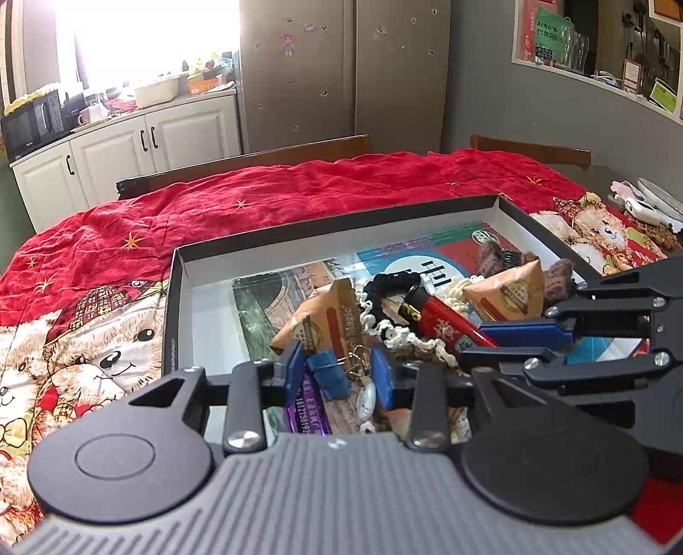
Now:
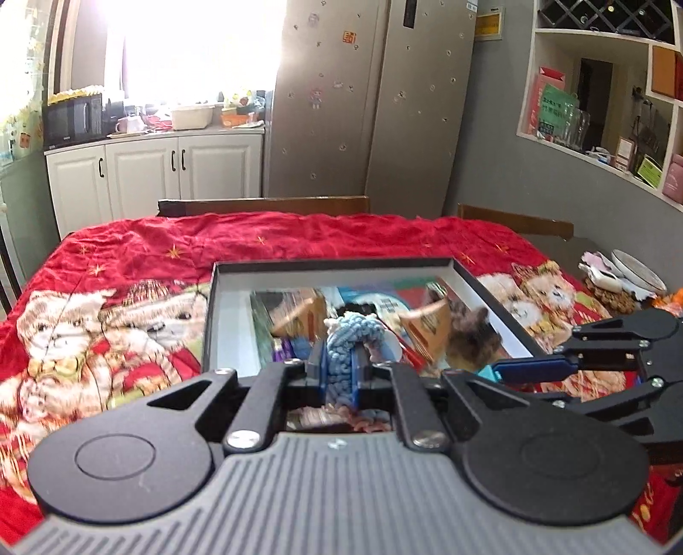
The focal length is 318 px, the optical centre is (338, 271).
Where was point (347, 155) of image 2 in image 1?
[330, 101]
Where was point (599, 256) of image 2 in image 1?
[628, 185]
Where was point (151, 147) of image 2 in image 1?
[118, 131]
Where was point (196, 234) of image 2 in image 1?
[158, 212]
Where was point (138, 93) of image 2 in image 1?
[98, 81]
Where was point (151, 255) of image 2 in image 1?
[104, 251]
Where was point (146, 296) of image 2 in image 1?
[97, 311]
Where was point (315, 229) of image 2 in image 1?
[311, 180]
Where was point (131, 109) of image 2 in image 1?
[92, 98]
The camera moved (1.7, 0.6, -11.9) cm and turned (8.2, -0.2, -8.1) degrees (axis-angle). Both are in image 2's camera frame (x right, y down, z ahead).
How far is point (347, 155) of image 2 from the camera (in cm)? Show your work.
In image 1: (330, 101)
Lens distortion: too large to triangulate
Depth ≈ 133.6 cm
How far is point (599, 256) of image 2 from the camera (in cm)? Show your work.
In image 1: (628, 185)
Lens distortion: too large to triangulate
Depth ≈ 63.1 cm
